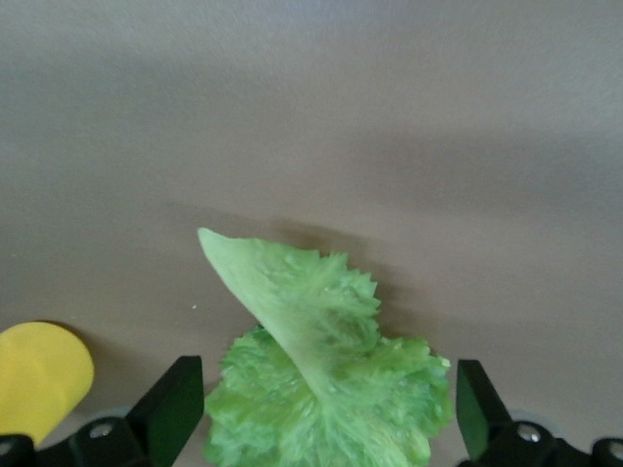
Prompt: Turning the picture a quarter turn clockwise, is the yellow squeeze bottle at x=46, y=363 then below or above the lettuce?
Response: Above.

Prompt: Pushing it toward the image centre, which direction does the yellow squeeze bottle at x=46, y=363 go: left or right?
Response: Right.

